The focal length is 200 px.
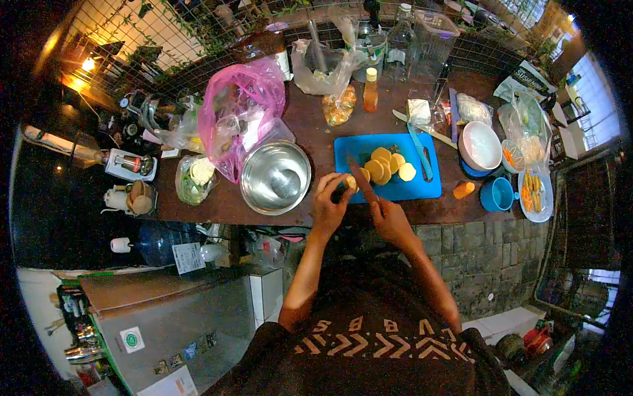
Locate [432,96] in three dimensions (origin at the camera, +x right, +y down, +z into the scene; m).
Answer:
(0.375, -0.358, 0.525)

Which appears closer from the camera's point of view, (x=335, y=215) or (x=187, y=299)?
(x=335, y=215)

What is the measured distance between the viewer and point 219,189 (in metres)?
1.053

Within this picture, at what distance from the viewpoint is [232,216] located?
107.4 centimetres

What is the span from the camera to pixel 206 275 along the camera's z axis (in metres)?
0.956

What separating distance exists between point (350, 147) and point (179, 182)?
59.2 cm

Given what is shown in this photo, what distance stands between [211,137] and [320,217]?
16.16 inches

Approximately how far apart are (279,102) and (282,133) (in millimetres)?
99

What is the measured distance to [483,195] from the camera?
0.460m

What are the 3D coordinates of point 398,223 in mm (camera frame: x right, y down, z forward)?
(176, 44, 425)

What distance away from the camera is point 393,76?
535 mm

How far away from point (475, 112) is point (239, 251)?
4.381 ft

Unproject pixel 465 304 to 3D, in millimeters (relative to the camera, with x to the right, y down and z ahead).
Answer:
(1265, 868, 1262)

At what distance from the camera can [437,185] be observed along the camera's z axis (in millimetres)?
500

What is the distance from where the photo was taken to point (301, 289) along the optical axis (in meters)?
0.421

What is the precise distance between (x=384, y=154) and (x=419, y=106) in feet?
0.637

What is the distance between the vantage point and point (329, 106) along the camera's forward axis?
0.545 metres

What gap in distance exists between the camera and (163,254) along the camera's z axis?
2.561 ft

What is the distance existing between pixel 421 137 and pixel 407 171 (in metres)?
0.119
